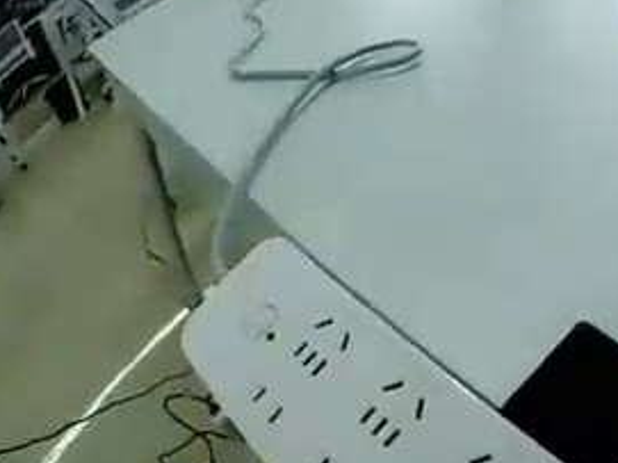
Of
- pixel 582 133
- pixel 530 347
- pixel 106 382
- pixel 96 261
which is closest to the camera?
pixel 530 347

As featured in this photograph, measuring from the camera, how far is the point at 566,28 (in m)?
0.36

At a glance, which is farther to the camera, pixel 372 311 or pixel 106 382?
pixel 106 382

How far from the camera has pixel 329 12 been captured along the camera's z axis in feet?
1.67

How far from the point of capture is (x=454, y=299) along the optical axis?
7.62 inches

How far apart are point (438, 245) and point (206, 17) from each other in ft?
2.01

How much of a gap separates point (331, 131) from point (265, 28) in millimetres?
283

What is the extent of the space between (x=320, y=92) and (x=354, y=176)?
4.66 inches

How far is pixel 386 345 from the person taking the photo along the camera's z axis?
174 millimetres

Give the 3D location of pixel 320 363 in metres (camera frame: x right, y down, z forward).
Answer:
(0.003, 0.050, 0.180)

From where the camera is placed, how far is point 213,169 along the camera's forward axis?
33.6cm

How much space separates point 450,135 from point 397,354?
6.16 inches

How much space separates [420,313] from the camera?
0.20 m

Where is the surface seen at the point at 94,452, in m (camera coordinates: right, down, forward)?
(-0.651, 0.533, 1.150)

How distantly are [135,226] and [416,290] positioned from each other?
175.1cm

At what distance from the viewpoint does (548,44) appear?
0.34m

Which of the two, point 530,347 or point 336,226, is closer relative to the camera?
point 530,347

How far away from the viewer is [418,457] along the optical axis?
14.1 centimetres

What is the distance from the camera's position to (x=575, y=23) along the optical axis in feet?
1.19

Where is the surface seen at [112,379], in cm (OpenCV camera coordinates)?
(-60.7, 37.4, 128.9)

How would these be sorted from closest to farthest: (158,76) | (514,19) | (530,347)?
(530,347) → (514,19) → (158,76)

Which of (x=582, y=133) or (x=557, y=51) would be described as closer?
(x=582, y=133)
